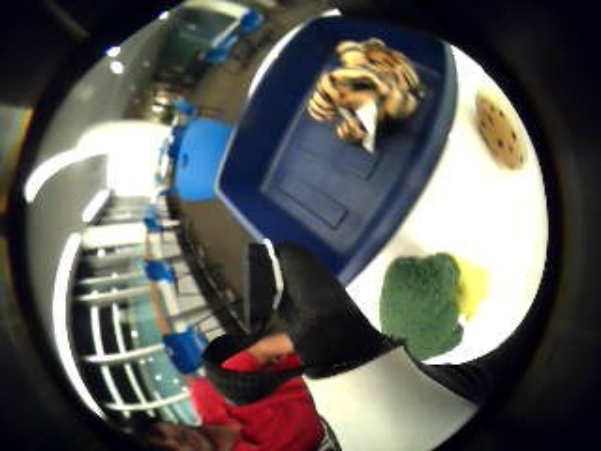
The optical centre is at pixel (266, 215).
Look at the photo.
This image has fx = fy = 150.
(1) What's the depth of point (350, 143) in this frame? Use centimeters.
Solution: 18.5
